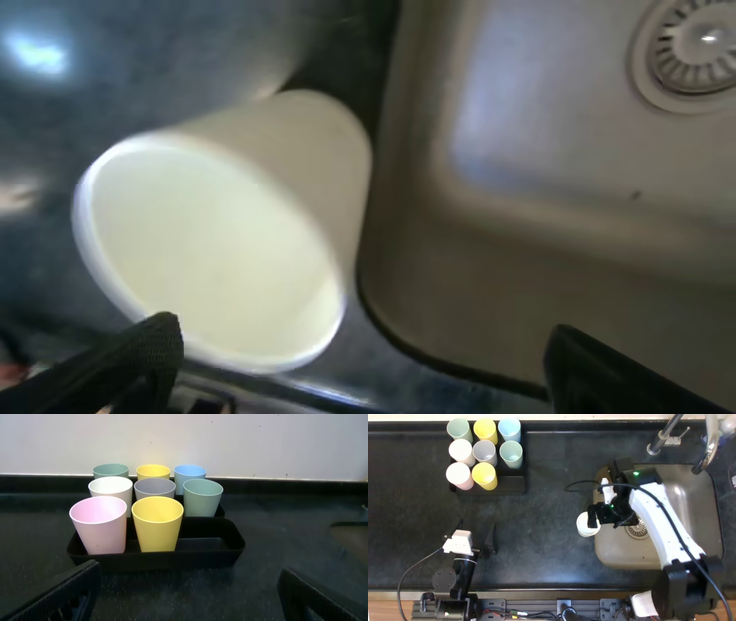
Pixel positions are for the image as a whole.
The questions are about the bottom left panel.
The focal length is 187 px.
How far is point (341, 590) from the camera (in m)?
0.284
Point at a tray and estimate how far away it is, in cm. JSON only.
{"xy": [172, 557], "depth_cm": 28.8}
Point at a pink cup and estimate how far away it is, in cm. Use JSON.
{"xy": [99, 524], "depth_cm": 24.7}
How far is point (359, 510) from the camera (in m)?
0.538
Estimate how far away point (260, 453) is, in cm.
50.2
